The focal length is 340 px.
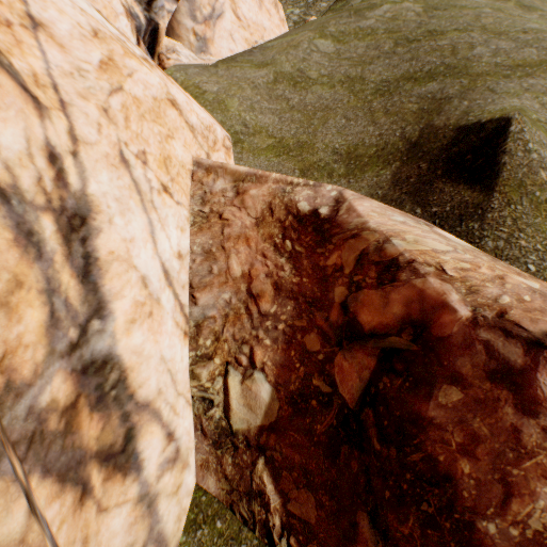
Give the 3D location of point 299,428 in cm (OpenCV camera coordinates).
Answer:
(33, 194, 445)

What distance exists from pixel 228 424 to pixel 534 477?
3.38m

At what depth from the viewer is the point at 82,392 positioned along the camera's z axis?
3.67m

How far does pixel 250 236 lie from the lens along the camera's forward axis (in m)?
6.01

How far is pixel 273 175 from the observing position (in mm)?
6361

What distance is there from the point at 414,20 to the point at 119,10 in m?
10.4

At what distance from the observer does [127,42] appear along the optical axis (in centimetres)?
687

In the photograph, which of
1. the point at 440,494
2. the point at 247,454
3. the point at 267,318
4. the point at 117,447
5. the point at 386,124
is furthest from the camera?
the point at 386,124

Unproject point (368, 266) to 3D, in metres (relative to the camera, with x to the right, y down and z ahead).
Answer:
(1.23, -0.11, 4.40)

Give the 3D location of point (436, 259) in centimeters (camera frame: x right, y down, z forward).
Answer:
(193, -18, 400)

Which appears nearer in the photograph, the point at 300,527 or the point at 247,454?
the point at 300,527

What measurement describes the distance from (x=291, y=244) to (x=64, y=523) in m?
4.20

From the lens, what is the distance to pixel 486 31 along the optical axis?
32.8ft

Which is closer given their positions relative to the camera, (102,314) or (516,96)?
(102,314)

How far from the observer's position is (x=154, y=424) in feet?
14.6

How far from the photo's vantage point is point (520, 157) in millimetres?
5226

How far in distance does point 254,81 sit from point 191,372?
9.81m

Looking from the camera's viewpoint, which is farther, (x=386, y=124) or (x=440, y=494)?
(x=386, y=124)

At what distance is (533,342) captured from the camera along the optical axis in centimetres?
299

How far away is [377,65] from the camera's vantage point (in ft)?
34.9

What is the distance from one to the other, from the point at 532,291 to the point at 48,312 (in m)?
5.04

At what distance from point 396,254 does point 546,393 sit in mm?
1920

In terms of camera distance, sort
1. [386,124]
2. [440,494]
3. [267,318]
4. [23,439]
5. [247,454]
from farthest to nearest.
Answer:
[386,124] → [267,318] → [247,454] → [440,494] → [23,439]
